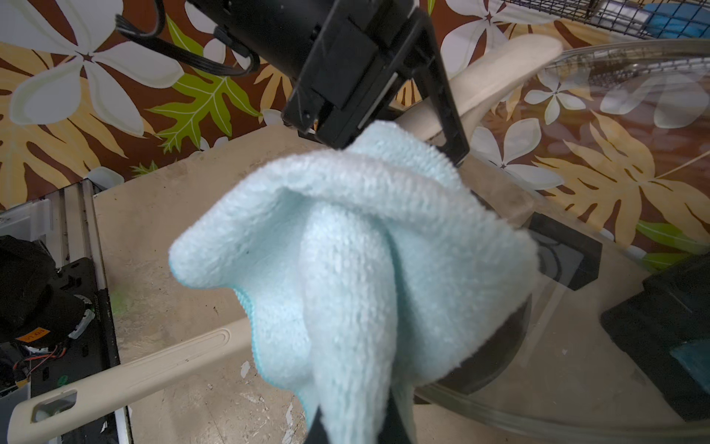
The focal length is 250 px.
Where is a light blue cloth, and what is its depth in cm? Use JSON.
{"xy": [346, 249], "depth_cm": 6.4}
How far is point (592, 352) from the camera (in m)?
0.339
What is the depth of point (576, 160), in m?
0.459
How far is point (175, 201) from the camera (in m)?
0.486
